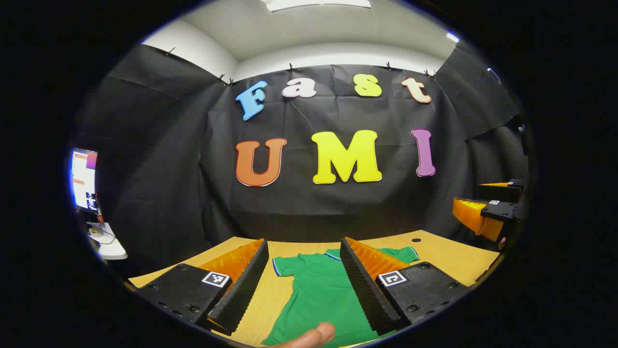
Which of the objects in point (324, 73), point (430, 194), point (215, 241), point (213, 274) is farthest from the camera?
point (324, 73)

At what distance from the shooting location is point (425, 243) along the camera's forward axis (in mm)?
462

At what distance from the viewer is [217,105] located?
0.881m

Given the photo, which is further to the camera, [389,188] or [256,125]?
[256,125]

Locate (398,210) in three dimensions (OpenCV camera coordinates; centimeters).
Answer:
(45.2, 19.4, 65.9)

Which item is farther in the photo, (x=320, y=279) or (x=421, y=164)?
(x=421, y=164)

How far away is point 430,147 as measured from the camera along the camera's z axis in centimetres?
63.6

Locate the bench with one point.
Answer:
[449, 261]

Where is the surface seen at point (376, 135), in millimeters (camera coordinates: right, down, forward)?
(353, -244, 715)

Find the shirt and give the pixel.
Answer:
[318,294]

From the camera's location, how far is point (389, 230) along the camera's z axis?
0.675 meters

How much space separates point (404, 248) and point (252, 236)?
74.1 centimetres

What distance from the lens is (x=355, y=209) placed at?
680 millimetres

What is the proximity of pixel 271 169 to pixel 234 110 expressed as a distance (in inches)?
23.73

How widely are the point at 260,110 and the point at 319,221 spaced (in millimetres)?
827

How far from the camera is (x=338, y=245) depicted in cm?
64.8

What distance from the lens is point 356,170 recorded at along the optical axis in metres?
0.702

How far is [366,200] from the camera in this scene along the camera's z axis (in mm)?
677

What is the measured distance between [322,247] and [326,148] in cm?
53.8
